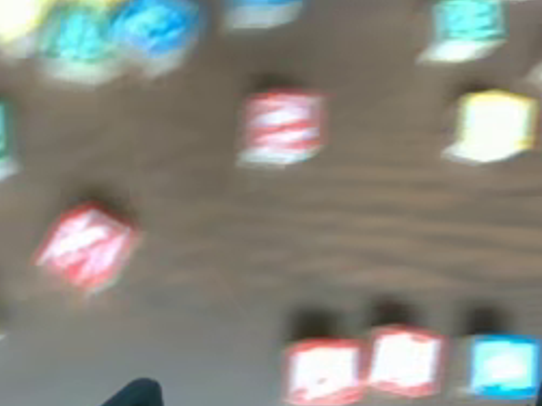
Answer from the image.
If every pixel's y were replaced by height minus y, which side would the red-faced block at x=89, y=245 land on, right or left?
Left.

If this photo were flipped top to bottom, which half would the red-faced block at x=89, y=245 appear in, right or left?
Left.

